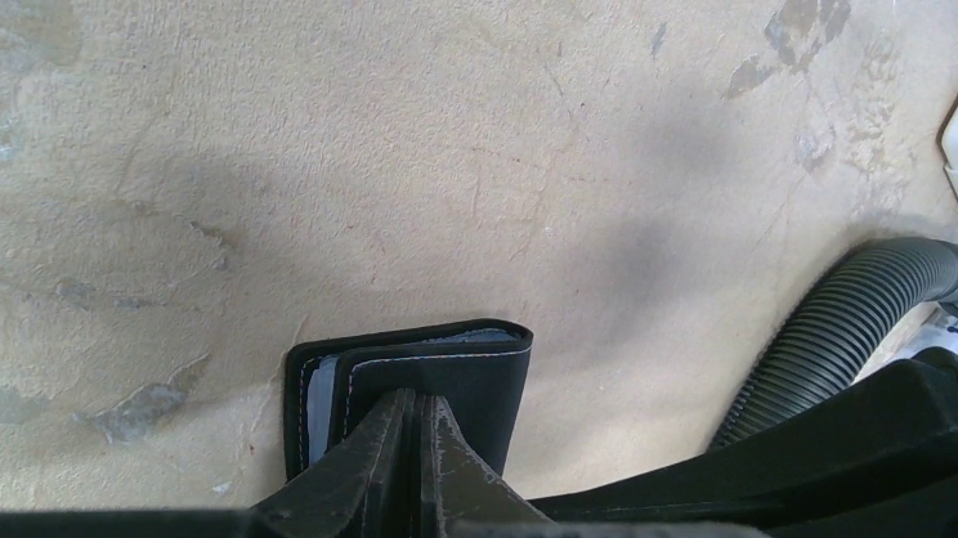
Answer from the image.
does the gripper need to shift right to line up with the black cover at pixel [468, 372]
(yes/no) Yes
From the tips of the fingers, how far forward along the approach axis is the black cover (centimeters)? 1.9 cm
